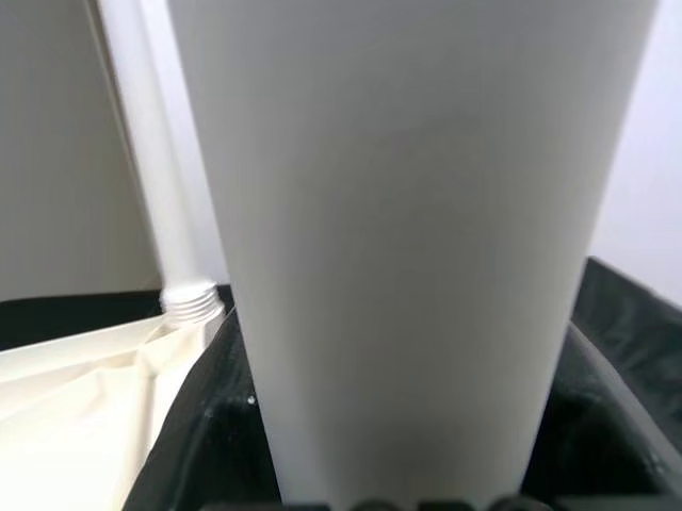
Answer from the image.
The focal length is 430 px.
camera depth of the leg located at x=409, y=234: 2.0 in
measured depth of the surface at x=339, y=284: 2.1 in
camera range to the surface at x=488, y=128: 1.8 in
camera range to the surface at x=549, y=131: 1.9 in
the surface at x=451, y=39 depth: 1.7 in
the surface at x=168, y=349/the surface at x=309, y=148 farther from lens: the surface at x=168, y=349
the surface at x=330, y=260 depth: 2.1 in
